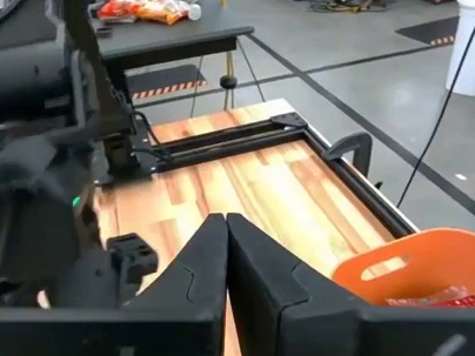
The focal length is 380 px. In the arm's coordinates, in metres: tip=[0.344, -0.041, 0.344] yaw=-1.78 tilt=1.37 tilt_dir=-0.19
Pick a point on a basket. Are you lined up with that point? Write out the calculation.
Basket: at (449, 257)
Going straight down, the gripper lands: below the picture
Error right in the picture: about 0.236 m
Error up in the picture: about 0.200 m
Picture right, in the arm's axes = (cos(yaw), sin(yaw)) = (cos(-1.78), sin(-1.78)) = (-0.208, -0.978)
Picture up, in the arm's axes = (-sin(yaw), cos(yaw)) = (0.978, -0.208)
Move = error right * picture right + error up * picture up = 0.236 * (-0.208, -0.978) + 0.200 * (0.978, -0.208) = (0.147, -0.272) m
New position = tip + move = (0.344, -0.041) + (0.147, -0.272) = (0.491, -0.313) m
Distance to move = sqrt(0.147^2 + (-0.272)^2) = 0.309 m
Lined up (within 0.02 m)? 0.309 >= 0.02, so no
